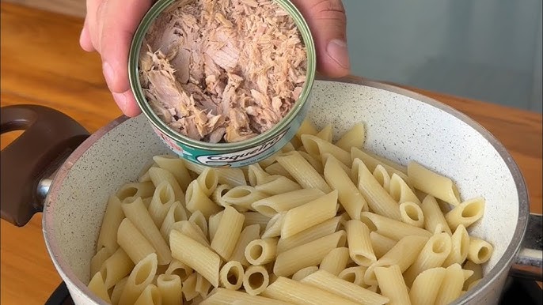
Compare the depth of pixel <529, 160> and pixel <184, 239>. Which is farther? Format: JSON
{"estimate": "pixel <529, 160>"}
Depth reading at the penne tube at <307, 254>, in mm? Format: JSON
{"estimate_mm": 632}
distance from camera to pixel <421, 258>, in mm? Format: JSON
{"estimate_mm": 627}
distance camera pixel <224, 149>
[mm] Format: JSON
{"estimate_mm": 600}
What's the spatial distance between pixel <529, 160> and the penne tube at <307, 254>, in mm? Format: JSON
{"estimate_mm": 238}
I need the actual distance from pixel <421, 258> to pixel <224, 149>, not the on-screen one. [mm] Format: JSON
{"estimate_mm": 128}
